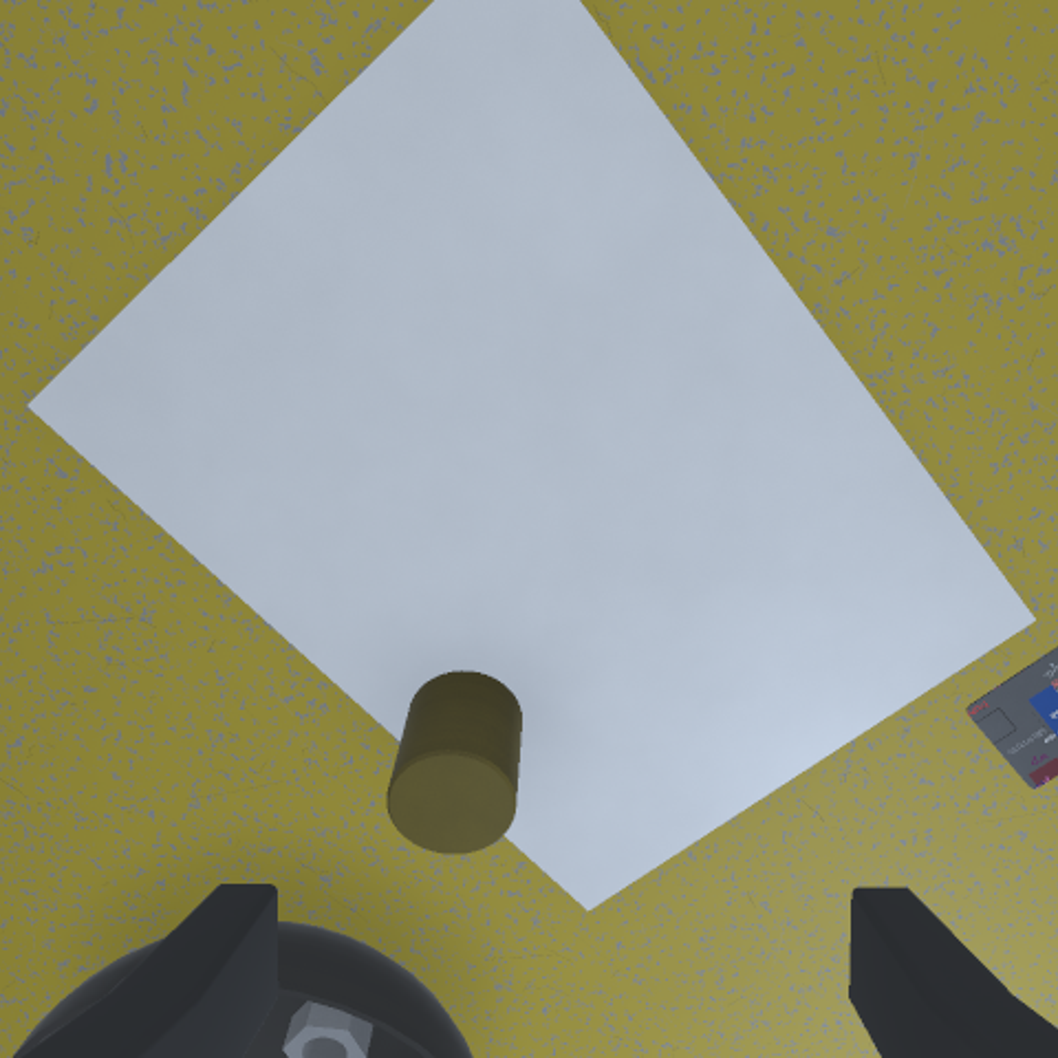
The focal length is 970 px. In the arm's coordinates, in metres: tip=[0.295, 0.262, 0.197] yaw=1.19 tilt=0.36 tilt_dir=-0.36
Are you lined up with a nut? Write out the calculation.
Nut: pixel (327, 1026)
Where the gripper would land: (566, 454)
Error right in the picture ≈ -0.103 m
Error up in the picture ≈ -0.260 m
Picture right, in the arm's axes = (cos(yaw), sin(yaw)) = (cos(1.19), sin(1.19)) = (0.372, 0.928)
Picture up, in the arm's axes = (-sin(yaw), cos(yaw)) = (-0.928, 0.372)
Move = error right × picture right + error up × picture up = -0.103 × (0.372, 0.928) + (-0.260) × (-0.928, 0.372) = (0.203, -0.192) m
Goal = tip + move = (0.295, 0.262) + (0.203, -0.192) = (0.498, 0.070) m
Length of the move = √(0.203² + (-0.192)²) = 0.279 m
Lined up (within 0.02 m)? 0.279 ≥ 0.02, so no
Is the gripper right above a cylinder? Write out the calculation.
Cylinder: pixel (457, 763)
Where the gripper would land: (566, 454)
Error right in the picture ≈ -0.036 m
Error up in the picture ≈ -0.093 m
Picture right, in the arm's axes = (cos(yaw), sin(yaw)) = (cos(1.19), sin(1.19)) = (0.372, 0.928)
Picture up, in the arm's axes = (-sin(yaw), cos(yaw)) = (-0.928, 0.372)
Move = error right × picture right + error up × picture up = -0.036 × (0.372, 0.928) + (-0.093) × (-0.928, 0.372) = (0.073, -0.068) m
Goal = tip + move = (0.295, 0.262) + (0.073, -0.068) = (0.368, 0.194) m
Length of the move = √(0.073² + (-0.068)²) = 0.100 m
Lined up (within 0.02 m)? 0.100 ≥ 0.02, so no
